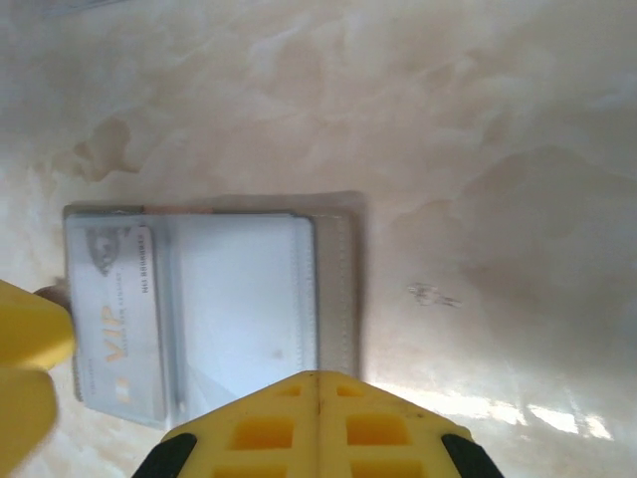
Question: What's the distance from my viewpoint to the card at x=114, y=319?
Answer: Roughly 0.180 m.

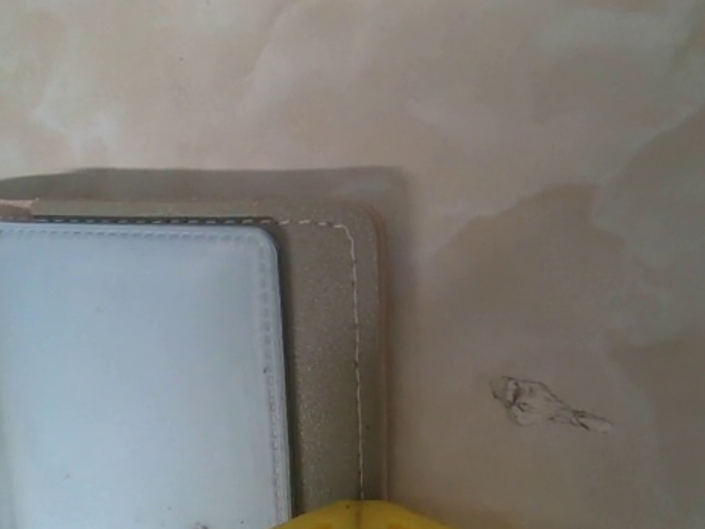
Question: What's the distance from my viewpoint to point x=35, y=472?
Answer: Roughly 0.106 m.

